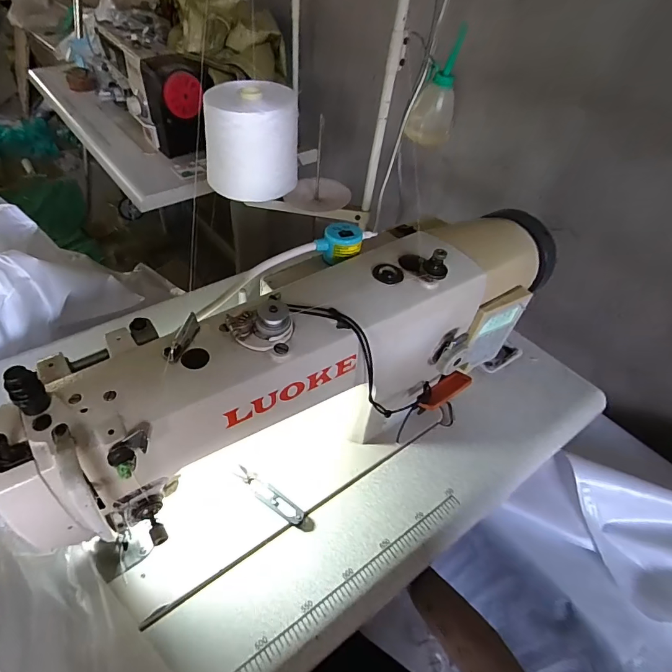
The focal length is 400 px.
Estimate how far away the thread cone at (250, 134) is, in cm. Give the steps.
Opposite edges: (250, 80), (250, 203)
Real size ≈ 21.8 cm
Size in the image = 203 - 80 = 123 px
Distance from the camera = focal length × real size / size in the image = 400 × 21.8 / 123 = 70.9 cm
